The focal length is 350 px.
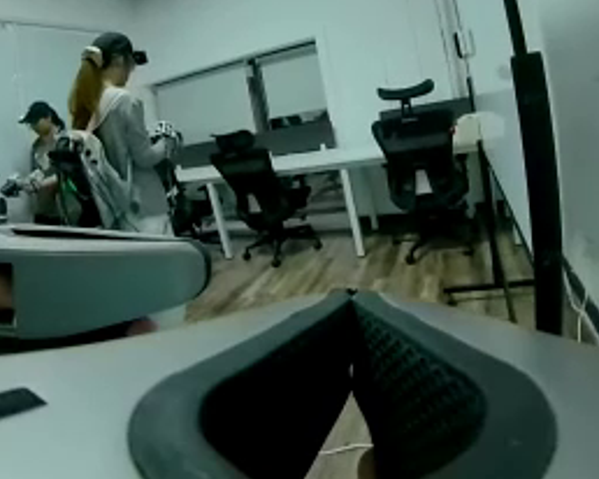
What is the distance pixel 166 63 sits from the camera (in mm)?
3556

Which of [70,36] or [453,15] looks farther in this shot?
[70,36]

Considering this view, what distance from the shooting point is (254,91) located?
3349 mm

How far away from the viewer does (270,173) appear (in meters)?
2.596

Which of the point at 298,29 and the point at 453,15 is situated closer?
the point at 453,15

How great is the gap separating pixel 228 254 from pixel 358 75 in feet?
6.445

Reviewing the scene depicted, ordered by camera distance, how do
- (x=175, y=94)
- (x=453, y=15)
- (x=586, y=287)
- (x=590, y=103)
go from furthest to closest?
(x=175, y=94) > (x=453, y=15) > (x=586, y=287) > (x=590, y=103)

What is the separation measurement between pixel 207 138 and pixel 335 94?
63.82 inches

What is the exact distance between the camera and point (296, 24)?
280.8 cm

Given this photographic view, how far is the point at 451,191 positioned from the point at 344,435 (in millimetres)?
1452

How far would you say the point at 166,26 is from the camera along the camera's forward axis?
338.2cm

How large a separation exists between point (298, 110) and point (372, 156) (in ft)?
4.041

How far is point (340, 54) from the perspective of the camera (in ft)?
9.014

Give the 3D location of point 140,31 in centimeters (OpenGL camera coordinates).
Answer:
(-198.1, 229.0, -352.5)

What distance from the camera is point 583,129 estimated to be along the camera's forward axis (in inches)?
43.28

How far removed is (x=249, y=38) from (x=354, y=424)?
3204mm

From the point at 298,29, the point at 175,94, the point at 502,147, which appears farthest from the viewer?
the point at 175,94

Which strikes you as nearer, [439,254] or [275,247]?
[439,254]

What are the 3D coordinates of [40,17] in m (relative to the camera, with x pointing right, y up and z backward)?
(-2.663, 1.910, -2.640)

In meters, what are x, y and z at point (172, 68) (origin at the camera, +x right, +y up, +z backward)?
(-1.477, 1.803, -3.542)

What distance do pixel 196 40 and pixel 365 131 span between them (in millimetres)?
2110

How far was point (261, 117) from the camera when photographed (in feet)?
11.292

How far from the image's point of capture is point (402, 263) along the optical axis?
93.34 inches
